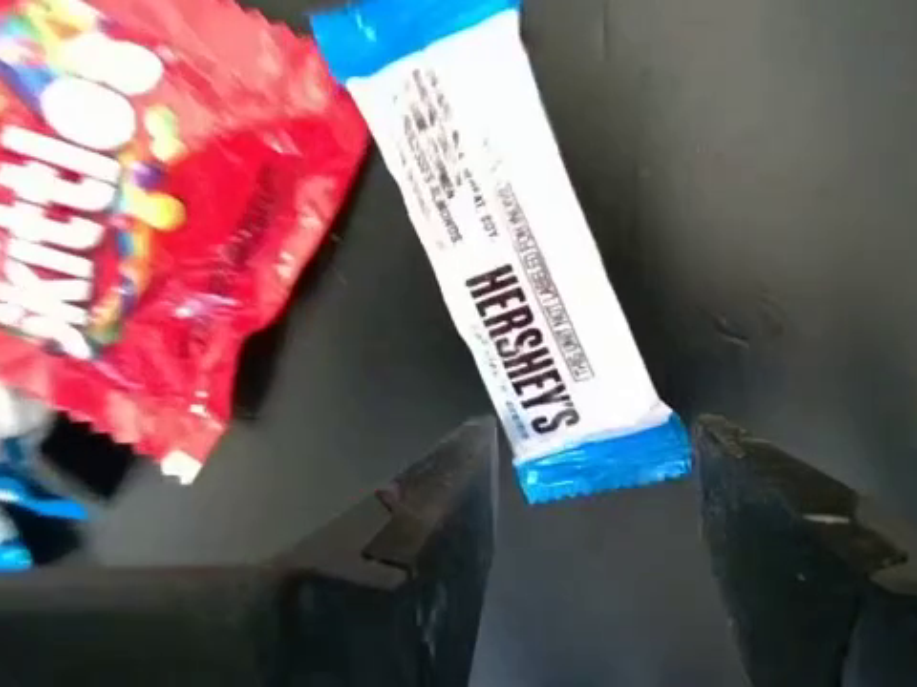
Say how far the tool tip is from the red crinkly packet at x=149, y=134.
8.8cm
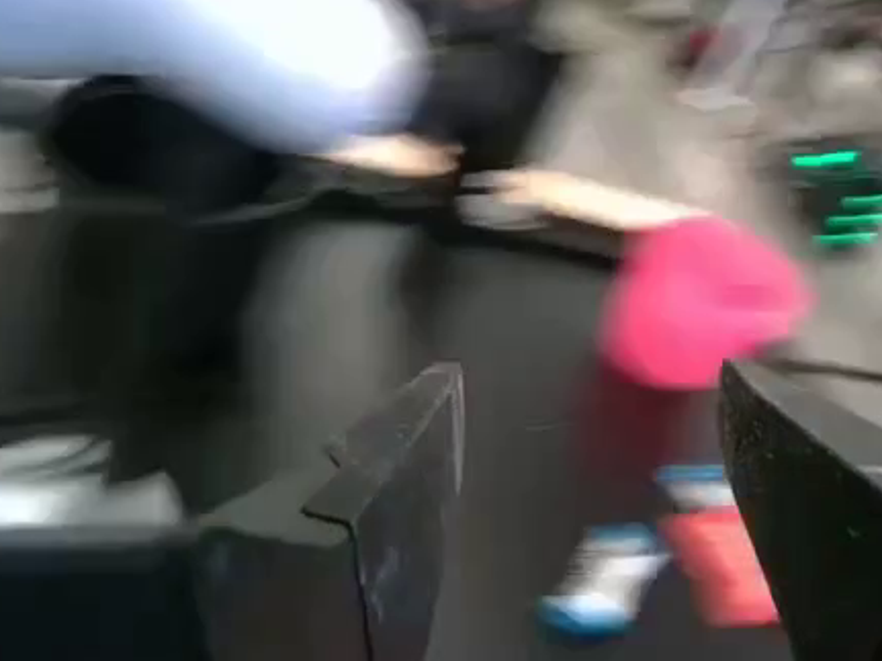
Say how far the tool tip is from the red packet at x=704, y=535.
44.5cm
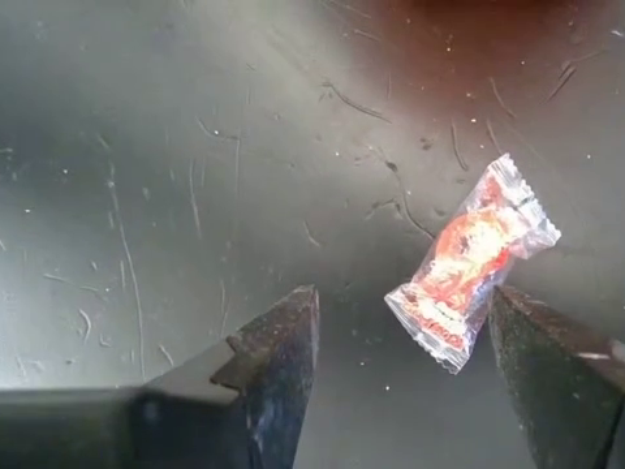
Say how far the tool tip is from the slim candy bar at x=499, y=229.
5.9cm
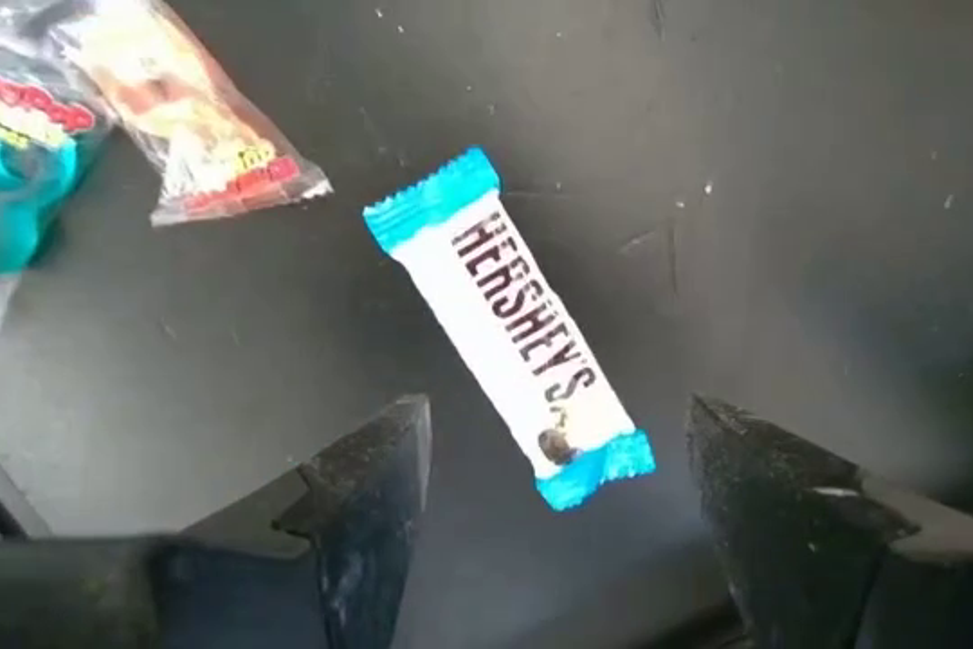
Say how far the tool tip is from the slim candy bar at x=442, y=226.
6.1cm
